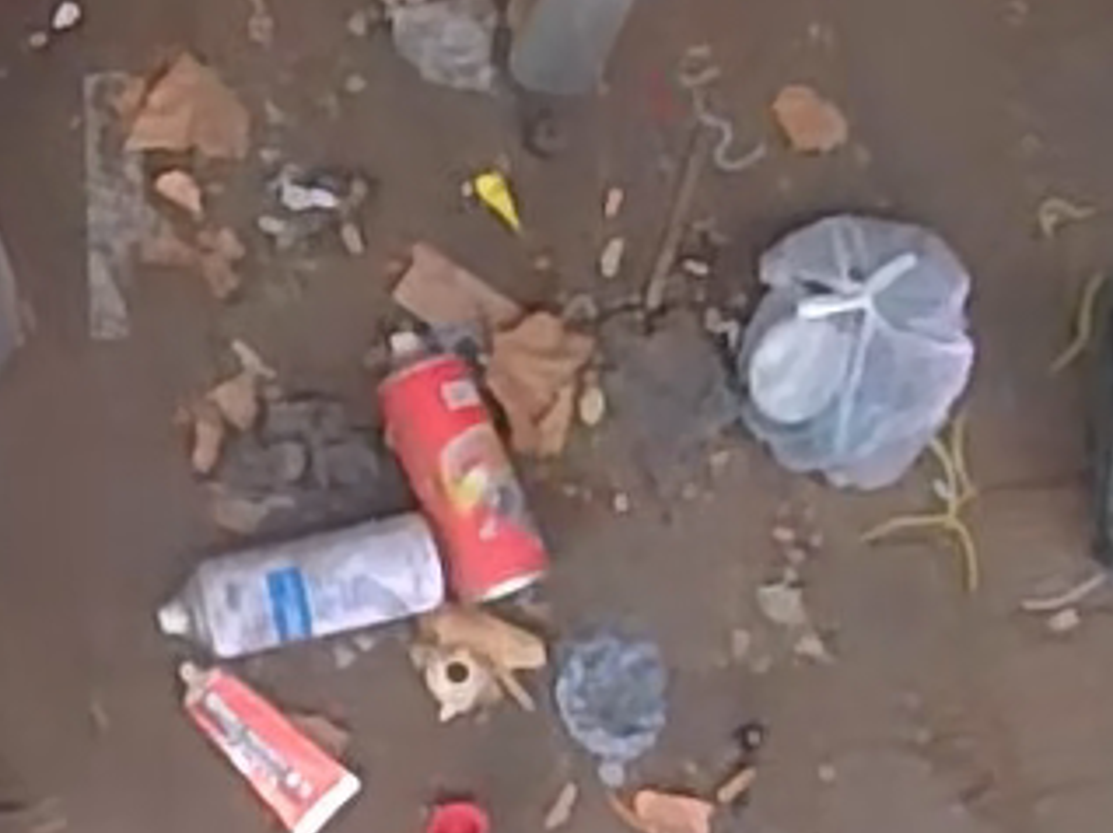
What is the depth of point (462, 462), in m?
1.31
